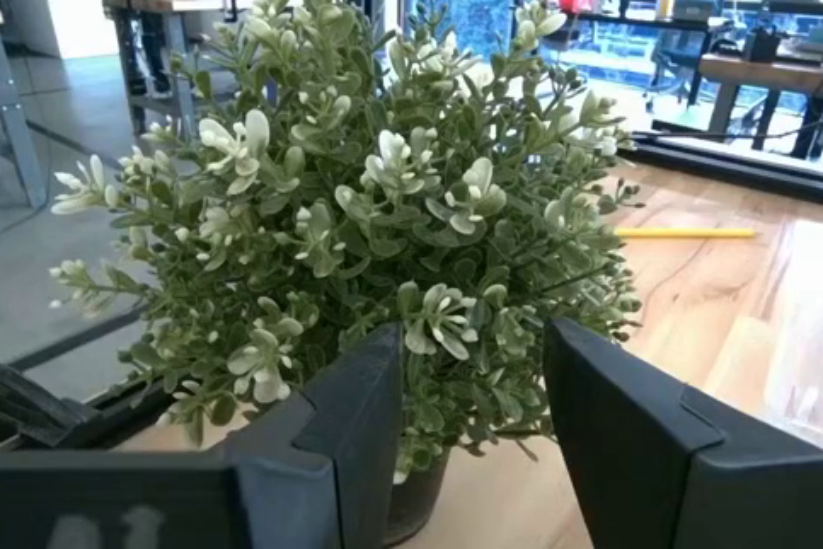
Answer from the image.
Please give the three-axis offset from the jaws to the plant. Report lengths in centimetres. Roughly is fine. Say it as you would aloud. left: two centimetres; up: two centimetres; forward: four centimetres
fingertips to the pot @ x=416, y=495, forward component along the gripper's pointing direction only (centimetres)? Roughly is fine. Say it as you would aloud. nine centimetres
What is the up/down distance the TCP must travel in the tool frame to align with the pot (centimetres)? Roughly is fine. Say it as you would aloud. down: thirteen centimetres
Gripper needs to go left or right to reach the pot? left
